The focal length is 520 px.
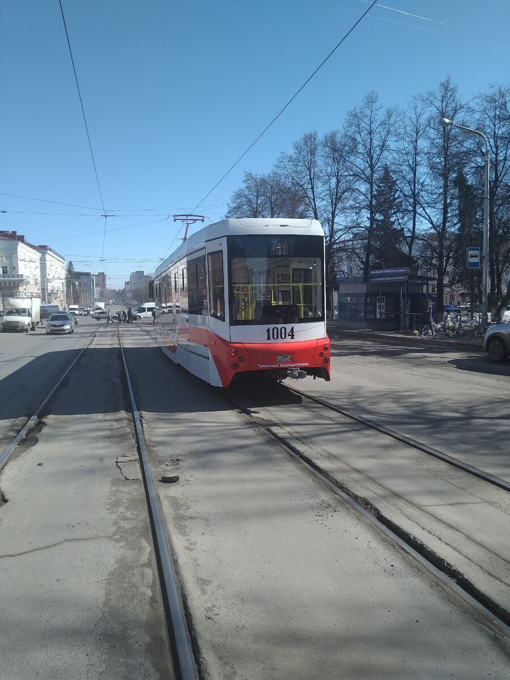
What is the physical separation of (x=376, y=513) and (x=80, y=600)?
255 centimetres

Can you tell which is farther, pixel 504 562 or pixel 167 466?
pixel 167 466

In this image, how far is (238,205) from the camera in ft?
137

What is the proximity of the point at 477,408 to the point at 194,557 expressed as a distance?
657cm

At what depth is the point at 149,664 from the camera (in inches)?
109

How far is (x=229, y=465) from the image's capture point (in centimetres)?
602

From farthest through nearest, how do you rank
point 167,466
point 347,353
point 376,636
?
point 347,353 > point 167,466 > point 376,636

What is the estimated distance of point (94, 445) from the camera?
7.06 meters

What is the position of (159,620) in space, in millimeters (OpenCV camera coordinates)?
(-578, 1698, 3139)

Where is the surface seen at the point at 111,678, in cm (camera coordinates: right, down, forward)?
(-73, 173, 265)

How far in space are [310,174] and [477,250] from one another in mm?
19655

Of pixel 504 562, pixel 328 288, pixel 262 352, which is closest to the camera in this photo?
pixel 504 562

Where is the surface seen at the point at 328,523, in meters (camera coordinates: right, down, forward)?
(0.63, 1.57, 4.45)

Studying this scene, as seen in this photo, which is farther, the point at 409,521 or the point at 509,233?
the point at 509,233

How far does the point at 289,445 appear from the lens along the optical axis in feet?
22.1

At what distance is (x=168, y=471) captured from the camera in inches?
232

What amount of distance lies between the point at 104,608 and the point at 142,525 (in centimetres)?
124

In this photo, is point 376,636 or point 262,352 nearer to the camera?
point 376,636

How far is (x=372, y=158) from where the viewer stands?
34844mm

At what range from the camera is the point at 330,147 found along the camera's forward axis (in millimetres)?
35969

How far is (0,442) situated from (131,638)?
5.14 meters

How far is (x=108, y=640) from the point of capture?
9.67 feet

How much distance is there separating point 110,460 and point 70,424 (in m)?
2.29
